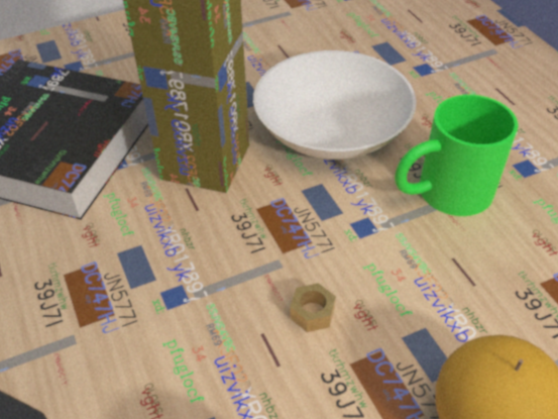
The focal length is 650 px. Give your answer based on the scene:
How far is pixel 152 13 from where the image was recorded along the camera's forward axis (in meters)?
0.486

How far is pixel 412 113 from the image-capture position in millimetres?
617

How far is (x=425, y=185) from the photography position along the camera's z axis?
0.577 m

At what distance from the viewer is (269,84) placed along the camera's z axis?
66.6cm

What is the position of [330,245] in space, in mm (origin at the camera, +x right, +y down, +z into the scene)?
(44, 31, 562)

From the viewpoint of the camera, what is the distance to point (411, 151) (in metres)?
0.541

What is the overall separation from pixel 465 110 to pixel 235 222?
0.225 metres

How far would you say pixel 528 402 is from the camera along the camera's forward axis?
1.254 ft

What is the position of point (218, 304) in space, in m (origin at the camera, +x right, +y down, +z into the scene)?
(-0.049, 0.076, 0.521)

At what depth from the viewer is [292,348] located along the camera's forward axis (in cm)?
49.2

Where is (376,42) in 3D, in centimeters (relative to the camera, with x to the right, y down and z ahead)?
(11.4, -19.4, 77.2)

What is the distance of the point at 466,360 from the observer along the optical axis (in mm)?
408

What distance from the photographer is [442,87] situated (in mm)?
713

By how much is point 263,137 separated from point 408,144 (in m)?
0.144

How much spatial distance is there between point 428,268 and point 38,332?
31.9cm
